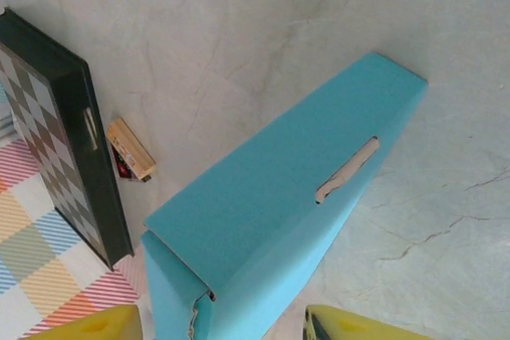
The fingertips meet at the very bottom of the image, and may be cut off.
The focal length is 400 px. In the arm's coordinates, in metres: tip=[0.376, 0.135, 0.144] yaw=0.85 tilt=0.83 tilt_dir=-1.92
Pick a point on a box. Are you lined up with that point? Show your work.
Box: pixel (270, 225)
Where the gripper would land if lowered vertically: (450, 109)
Gap right in the picture ≈ -0.009 m
Gap up in the picture ≈ 0.006 m (as if seen from straight overhead; perspective puts the point's pixel below the landing spot)
Picture right, in the arm's axes = (cos(yaw), sin(yaw)) = (cos(0.85), sin(0.85)) = (0.660, 0.751)
Picture up, in the arm's axes = (-sin(yaw), cos(yaw)) = (-0.751, 0.660)
Move = gap right × picture right + gap up × picture up = -0.009 × (0.660, 0.751) + 0.006 × (-0.751, 0.660) = (-0.010, -0.003) m
Goal = tip + move = (0.376, 0.135) + (-0.010, -0.003) = (0.366, 0.132) m
Length of the move = √((-0.010)² + (-0.003)²) = 0.010 m
Lined up (within 0.02 m)? 0.010 < 0.02, so yes
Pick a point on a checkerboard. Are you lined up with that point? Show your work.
Checkerboard: pixel (49, 135)
Where the gripper would land if lowered vertically: (450, 109)
Gap right in the picture ≈ -0.388 m
Gap up in the picture ≈ -0.187 m
Picture right, in the arm's axes = (cos(yaw), sin(yaw)) = (cos(0.85), sin(0.85)) = (0.660, 0.751)
Picture up, in the arm's axes = (-sin(yaw), cos(yaw)) = (-0.751, 0.660)
Move = gap right × picture right + gap up × picture up = -0.388 × (0.660, 0.751) + (-0.187) × (-0.751, 0.660) = (-0.116, -0.415) m
Goal = tip + move = (0.376, 0.135) + (-0.116, -0.415) = (0.260, -0.280) m
Length of the move = √((-0.116)² + (-0.415)²) = 0.431 m
Lined up (within 0.02 m)? 0.431 ≥ 0.02, so no
